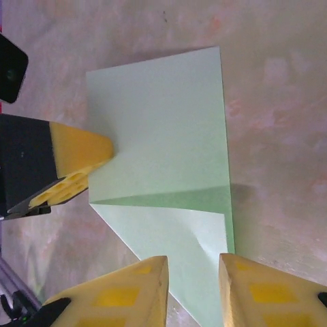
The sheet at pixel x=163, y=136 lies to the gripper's left.
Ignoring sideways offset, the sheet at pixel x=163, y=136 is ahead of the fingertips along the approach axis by 10.1 cm.
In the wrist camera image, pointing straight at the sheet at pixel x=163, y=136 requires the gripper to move up.
